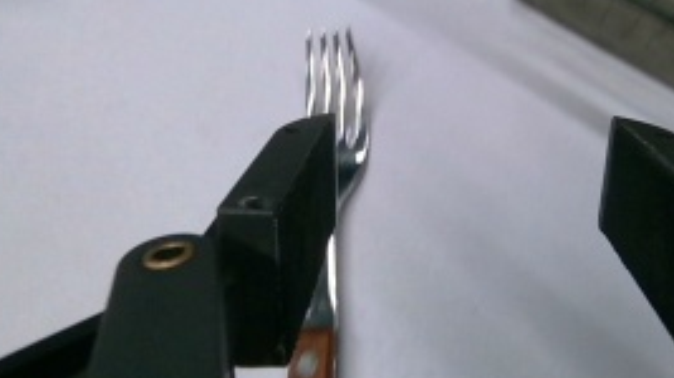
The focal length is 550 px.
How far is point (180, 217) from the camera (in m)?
0.194
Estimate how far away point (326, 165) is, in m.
0.099
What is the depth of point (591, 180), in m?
0.179
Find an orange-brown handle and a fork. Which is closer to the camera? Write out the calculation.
Orange-brown handle: at (311, 374), depth ≈ 15.2 cm
Fork: at (331, 81), depth ≈ 21.6 cm
Comparison: 15.2 < 21.6
Answer: orange-brown handle
